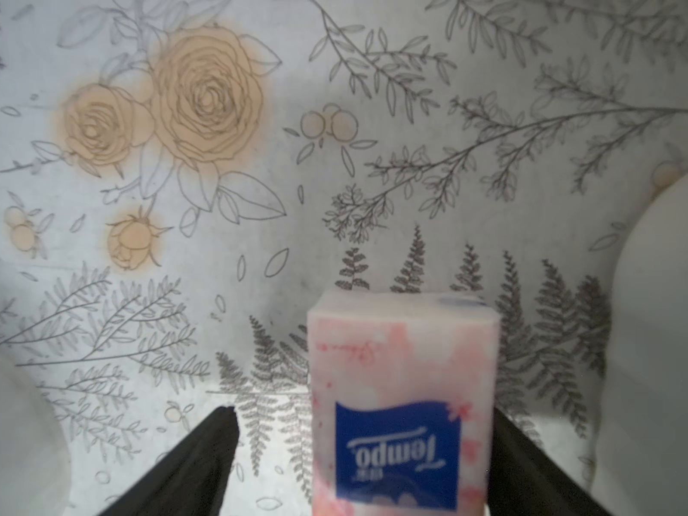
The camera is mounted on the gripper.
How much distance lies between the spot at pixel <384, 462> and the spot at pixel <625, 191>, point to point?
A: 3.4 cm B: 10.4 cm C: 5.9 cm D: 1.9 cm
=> B
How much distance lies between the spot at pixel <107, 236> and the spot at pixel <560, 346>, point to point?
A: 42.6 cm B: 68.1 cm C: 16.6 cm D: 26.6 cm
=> C
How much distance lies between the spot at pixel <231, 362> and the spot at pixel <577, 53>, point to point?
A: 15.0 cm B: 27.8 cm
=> A
